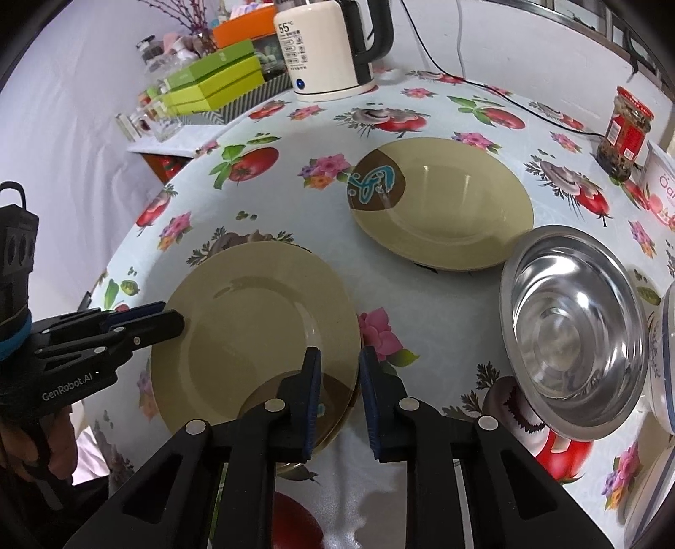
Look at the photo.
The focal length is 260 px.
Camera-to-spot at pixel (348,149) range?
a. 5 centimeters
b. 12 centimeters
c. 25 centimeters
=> c
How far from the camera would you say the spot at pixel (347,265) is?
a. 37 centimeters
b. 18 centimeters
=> b
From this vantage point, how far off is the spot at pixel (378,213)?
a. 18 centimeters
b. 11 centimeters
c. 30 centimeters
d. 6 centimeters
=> a
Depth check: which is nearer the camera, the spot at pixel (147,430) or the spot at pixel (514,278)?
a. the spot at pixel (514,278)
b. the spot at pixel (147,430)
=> a
